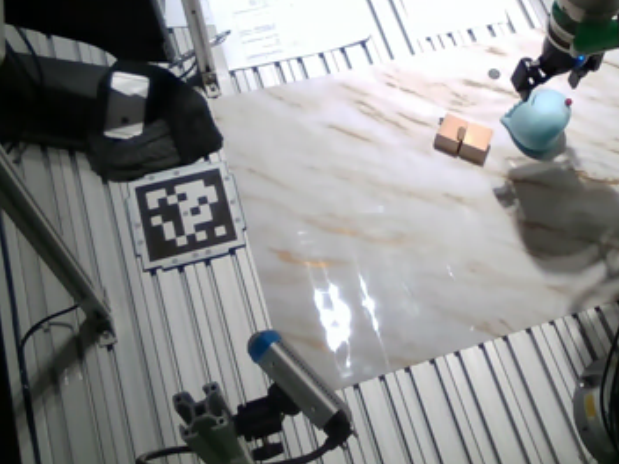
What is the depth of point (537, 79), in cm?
127.1
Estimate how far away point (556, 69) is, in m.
1.250
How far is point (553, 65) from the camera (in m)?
1.248
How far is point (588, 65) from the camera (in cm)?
130.9
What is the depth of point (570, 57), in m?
1.196
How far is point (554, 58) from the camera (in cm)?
121.5
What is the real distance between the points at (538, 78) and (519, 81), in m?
0.033
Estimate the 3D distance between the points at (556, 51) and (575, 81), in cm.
14.5
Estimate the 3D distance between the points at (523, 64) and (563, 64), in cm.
6.5
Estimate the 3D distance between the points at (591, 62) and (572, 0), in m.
0.241
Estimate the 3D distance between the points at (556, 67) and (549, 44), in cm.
5.2
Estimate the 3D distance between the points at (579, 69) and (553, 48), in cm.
9.1
